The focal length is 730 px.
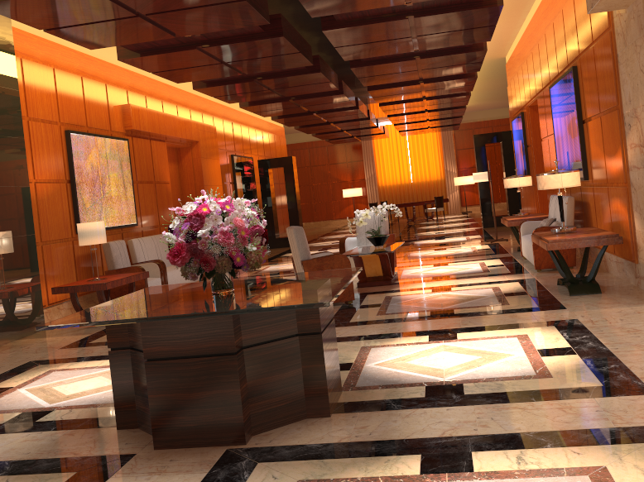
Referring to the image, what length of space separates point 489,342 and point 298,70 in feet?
23.6

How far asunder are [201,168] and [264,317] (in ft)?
38.5

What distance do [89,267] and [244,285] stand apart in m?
6.36

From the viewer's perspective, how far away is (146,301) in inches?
180

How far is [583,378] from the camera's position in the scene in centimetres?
452

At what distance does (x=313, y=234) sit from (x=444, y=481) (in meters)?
22.9

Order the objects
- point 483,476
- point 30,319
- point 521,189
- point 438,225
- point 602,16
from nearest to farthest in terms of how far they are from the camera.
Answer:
point 483,476
point 602,16
point 30,319
point 521,189
point 438,225

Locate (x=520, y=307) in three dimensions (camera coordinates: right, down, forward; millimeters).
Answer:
(1932, 643, 7178)

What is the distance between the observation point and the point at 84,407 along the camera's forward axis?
16.9 feet

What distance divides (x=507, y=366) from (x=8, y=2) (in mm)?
5180

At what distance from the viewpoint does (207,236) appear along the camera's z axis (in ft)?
14.2

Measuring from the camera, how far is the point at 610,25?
7361 mm

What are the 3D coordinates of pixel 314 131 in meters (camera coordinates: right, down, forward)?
(-0.24, -3.32, 22.13)

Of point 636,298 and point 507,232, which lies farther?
point 507,232

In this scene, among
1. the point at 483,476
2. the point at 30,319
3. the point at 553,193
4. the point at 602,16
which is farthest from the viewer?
the point at 553,193

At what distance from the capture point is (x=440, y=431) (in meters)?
3.83

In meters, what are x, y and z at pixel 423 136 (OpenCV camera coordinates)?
(4.29, -4.45, 30.82)

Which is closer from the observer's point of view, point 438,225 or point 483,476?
point 483,476

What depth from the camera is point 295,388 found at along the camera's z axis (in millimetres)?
4269

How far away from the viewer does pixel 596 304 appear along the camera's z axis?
22.6 ft

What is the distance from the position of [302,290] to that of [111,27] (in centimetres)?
469

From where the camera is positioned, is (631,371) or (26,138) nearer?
(631,371)

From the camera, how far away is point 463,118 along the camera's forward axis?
30.6 metres
